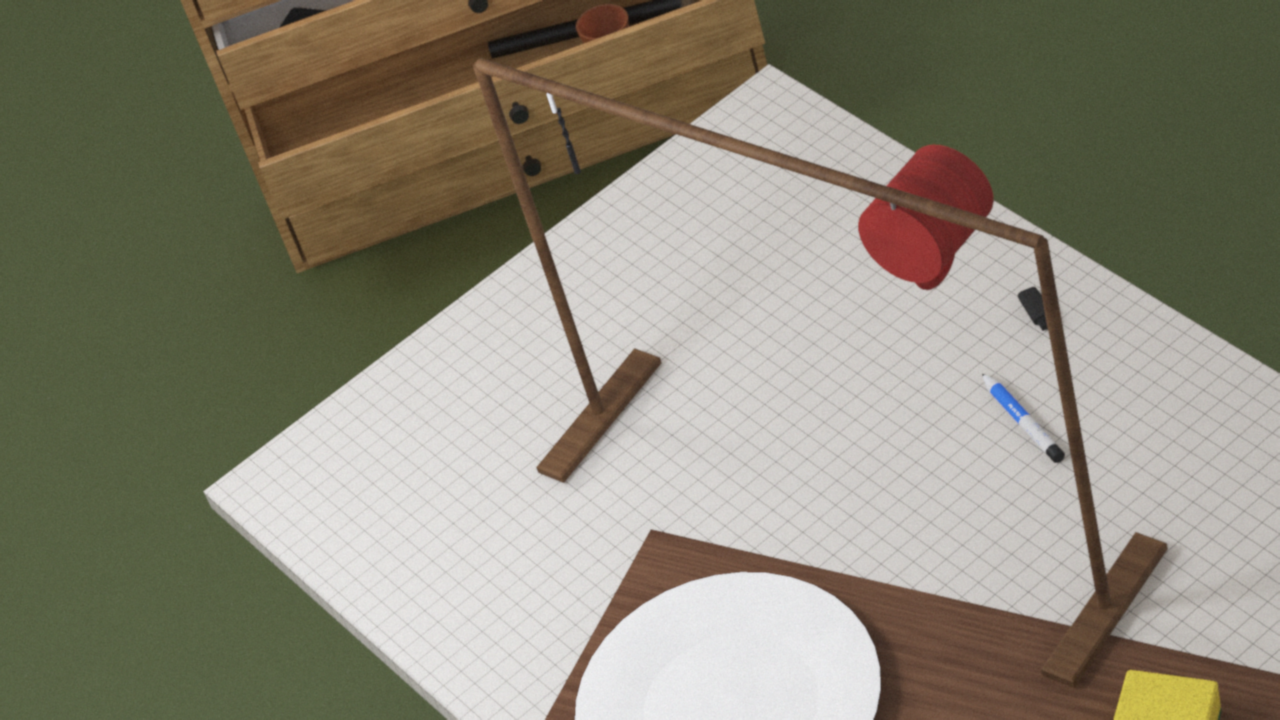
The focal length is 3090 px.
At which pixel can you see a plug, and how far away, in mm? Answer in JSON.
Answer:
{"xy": [1034, 306], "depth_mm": 2811}

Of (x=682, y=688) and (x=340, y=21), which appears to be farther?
(x=340, y=21)

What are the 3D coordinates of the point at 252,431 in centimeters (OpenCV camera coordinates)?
(-53.4, 9.9, 425.9)

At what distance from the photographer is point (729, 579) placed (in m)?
2.660

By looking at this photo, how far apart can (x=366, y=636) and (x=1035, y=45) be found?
79.37 inches

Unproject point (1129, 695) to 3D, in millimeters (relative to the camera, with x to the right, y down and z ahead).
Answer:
(390, 267, 2462)

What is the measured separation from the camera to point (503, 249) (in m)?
4.398

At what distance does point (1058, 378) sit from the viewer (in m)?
2.358

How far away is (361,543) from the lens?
2810mm

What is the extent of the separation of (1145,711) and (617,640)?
0.464m

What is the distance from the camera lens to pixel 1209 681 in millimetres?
2455

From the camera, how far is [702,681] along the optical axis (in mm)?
2610

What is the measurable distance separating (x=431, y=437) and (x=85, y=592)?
1.376 m

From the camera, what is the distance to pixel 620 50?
4132 mm

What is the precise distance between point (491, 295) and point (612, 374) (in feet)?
0.617

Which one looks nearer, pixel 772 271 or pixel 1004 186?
pixel 772 271

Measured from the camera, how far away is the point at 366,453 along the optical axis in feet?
9.466

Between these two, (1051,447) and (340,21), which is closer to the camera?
(1051,447)
